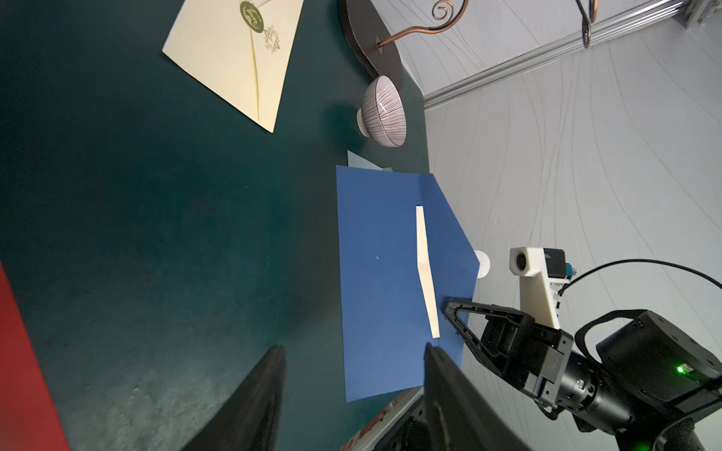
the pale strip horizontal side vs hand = right
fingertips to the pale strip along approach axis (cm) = 16.7
